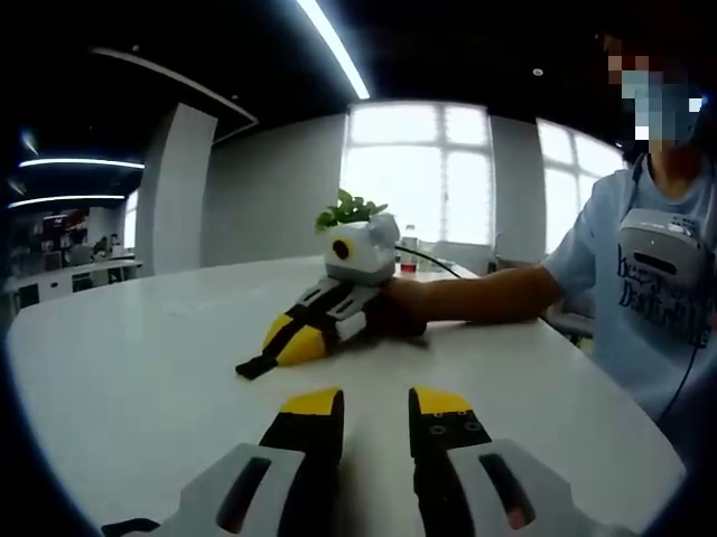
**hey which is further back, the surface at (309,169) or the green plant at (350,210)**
The surface at (309,169)

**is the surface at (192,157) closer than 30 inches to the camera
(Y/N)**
N

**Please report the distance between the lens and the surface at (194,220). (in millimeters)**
About 2080 millimeters

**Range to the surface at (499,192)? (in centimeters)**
About 183.0 centimeters

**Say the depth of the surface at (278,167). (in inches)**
About 93.3 inches

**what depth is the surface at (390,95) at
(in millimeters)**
About 1967 millimeters

